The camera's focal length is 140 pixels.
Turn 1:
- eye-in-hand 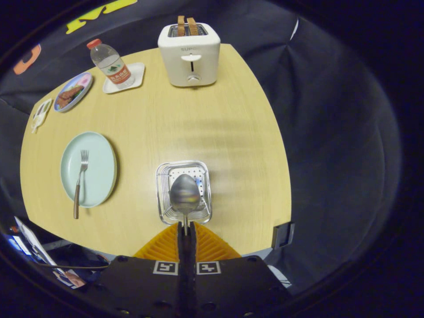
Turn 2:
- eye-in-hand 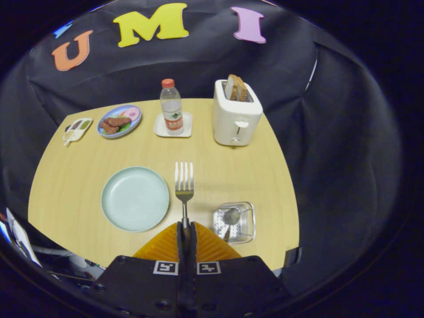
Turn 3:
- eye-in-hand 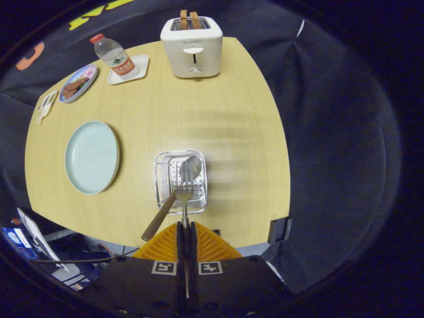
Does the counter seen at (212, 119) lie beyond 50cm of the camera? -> nope
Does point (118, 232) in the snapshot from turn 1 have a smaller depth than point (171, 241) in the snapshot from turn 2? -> nope
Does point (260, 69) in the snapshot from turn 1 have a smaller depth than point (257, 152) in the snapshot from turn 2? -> nope
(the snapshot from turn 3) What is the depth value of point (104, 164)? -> 27.7cm
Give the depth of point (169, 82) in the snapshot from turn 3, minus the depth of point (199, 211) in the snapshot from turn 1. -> 4.2cm
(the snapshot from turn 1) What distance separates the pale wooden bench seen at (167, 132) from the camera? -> 30.6cm
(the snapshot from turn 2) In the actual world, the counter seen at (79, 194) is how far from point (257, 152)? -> 64.4cm
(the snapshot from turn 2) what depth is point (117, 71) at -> 46.1cm
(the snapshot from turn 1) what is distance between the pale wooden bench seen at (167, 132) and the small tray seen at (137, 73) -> 27.2cm
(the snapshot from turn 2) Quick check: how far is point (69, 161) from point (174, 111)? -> 49.8cm
